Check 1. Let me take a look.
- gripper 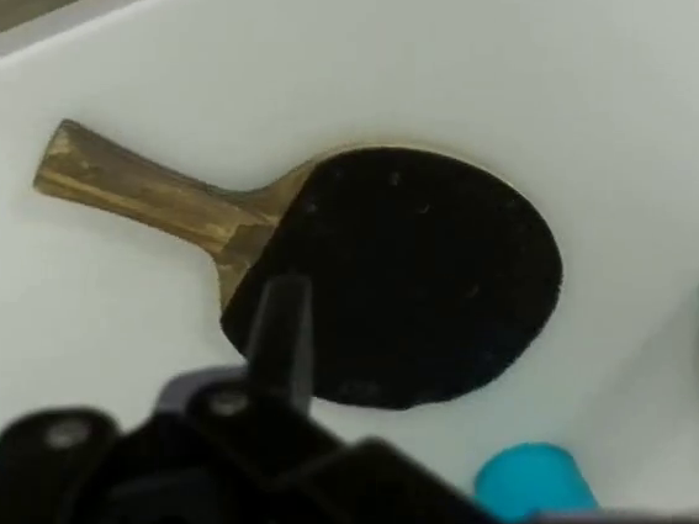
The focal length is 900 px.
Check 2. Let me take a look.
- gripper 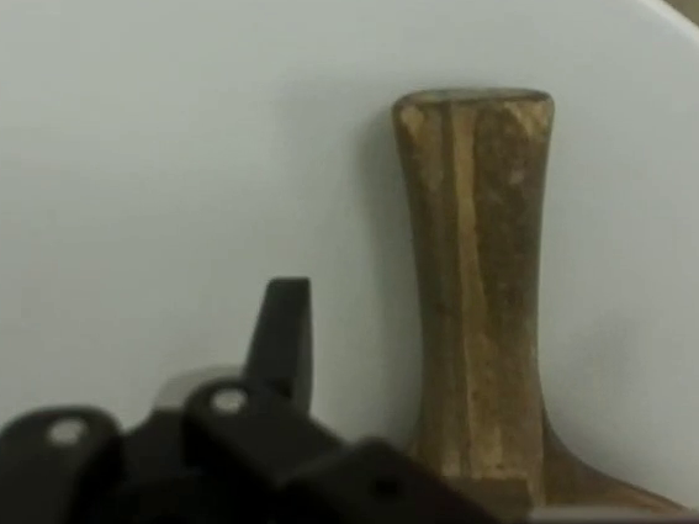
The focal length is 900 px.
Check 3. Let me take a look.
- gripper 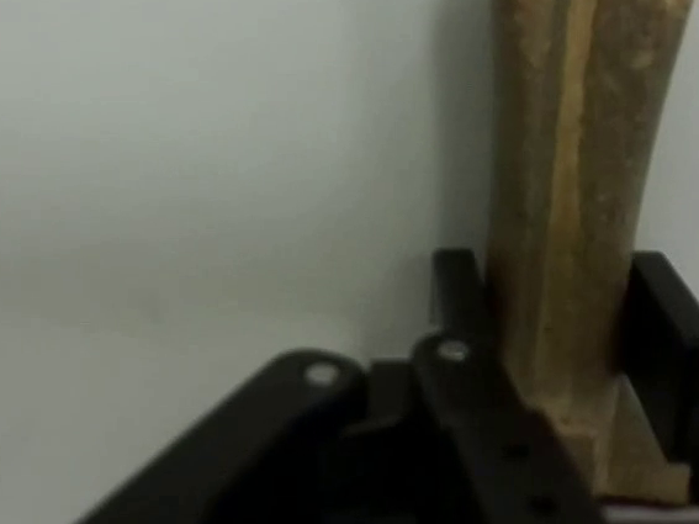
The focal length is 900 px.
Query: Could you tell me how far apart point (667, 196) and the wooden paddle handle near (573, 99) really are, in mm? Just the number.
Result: 38
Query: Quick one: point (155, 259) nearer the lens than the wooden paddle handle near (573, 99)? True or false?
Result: false
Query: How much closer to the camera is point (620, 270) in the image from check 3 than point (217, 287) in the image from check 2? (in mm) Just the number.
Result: 65
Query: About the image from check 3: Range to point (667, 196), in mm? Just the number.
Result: 164
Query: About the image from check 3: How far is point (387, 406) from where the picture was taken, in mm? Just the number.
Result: 124
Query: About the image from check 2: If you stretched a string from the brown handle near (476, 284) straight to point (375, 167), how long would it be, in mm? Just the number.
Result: 36
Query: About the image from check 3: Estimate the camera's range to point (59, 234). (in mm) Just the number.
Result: 184
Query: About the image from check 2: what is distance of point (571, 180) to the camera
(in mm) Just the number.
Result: 196
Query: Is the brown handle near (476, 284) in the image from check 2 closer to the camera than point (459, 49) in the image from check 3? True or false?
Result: false
